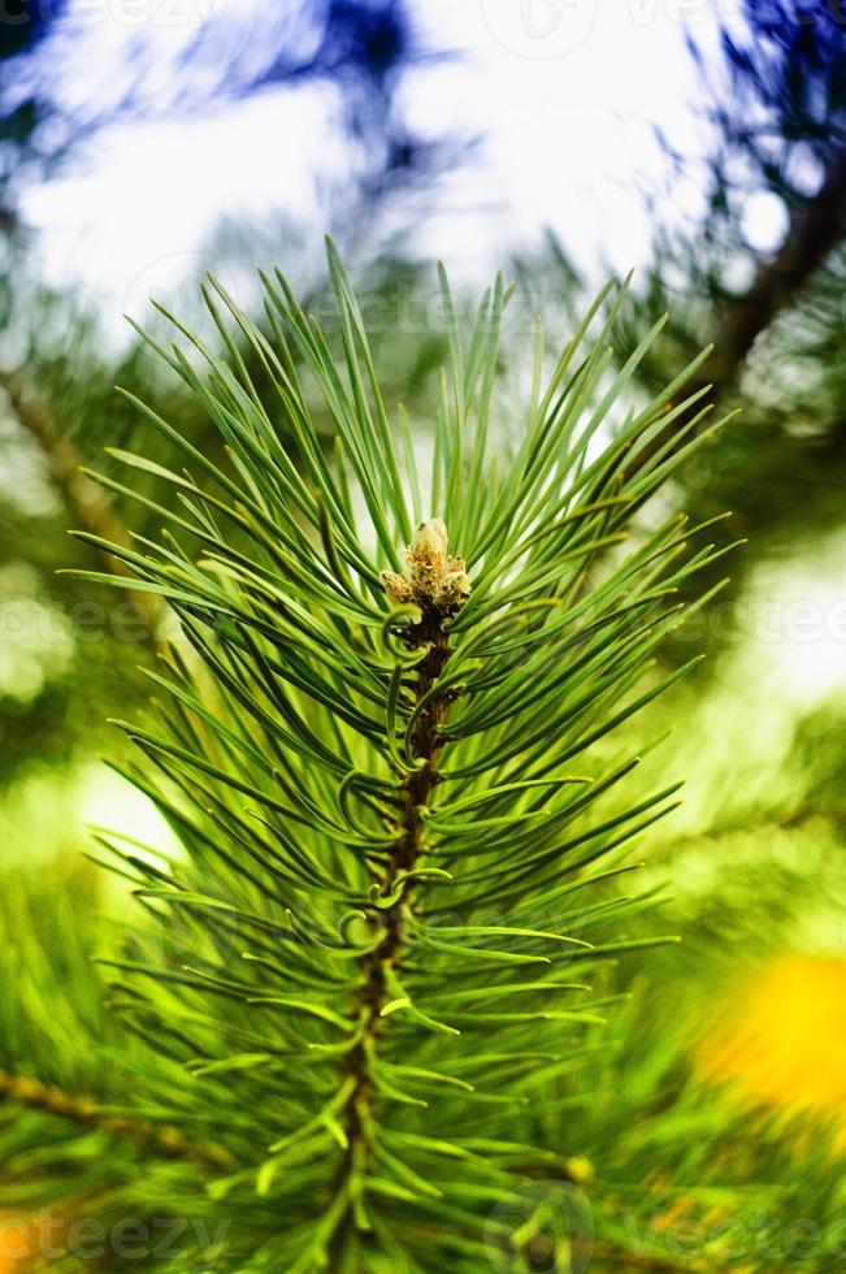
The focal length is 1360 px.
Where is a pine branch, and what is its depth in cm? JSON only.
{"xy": [400, 852], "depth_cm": 19.3}
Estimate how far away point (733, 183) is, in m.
0.26
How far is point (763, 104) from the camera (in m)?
0.25
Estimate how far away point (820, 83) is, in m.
0.24
